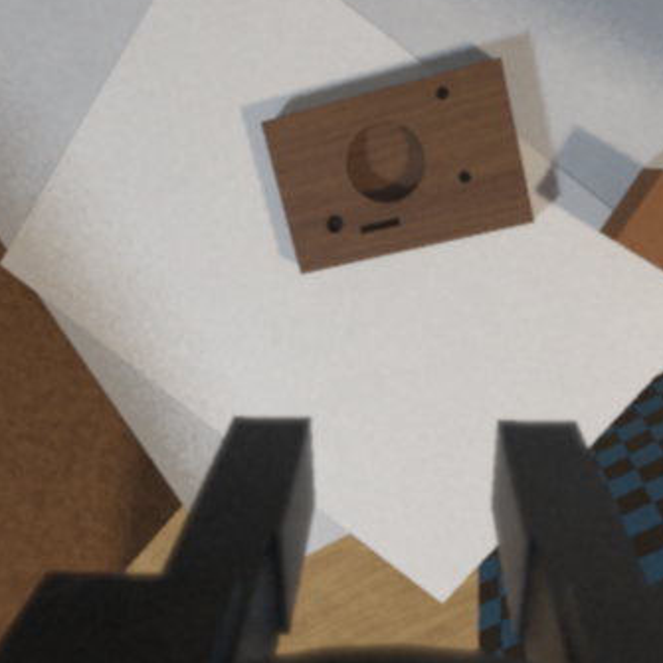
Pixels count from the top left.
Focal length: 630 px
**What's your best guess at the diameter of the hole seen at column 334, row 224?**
About 1.0 centimetres

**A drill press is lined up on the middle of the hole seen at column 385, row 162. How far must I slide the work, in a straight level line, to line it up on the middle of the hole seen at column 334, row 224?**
About 4.5 centimetres

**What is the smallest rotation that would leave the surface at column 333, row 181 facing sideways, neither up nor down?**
About 90 deg

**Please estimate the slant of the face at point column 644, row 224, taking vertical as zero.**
About 90 deg

